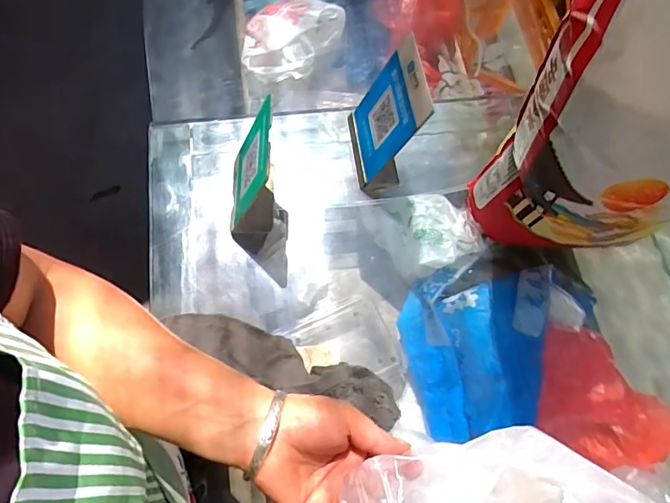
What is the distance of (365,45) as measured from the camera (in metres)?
0.947

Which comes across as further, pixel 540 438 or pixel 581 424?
pixel 581 424

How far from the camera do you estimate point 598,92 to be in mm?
391

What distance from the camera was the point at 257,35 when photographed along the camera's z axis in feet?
2.763

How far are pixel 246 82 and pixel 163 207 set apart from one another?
1.036 feet

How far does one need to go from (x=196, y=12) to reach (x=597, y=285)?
139.9cm

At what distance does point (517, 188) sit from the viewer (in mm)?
570

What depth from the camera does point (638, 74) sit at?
370 millimetres

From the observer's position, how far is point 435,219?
670 millimetres

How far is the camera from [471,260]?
68.6 centimetres

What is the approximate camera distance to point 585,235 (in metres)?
0.554

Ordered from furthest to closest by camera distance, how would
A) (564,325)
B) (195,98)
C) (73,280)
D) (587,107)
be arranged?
1. (195,98)
2. (564,325)
3. (587,107)
4. (73,280)

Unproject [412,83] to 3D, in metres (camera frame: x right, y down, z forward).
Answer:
(0.091, -0.199, 0.572)

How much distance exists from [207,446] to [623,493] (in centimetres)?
31.1

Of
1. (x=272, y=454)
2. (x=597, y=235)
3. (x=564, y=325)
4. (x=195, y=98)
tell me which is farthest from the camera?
(x=195, y=98)

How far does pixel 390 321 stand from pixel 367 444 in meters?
0.430

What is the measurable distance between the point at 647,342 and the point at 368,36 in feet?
3.930

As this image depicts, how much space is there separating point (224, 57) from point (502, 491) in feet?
2.376

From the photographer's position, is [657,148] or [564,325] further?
[564,325]

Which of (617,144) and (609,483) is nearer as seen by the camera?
(609,483)

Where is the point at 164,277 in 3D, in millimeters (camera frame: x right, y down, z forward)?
(-222, 34, 628)

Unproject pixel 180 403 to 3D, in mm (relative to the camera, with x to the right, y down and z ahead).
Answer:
(-105, 103, 328)

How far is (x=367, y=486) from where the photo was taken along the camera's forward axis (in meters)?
0.316
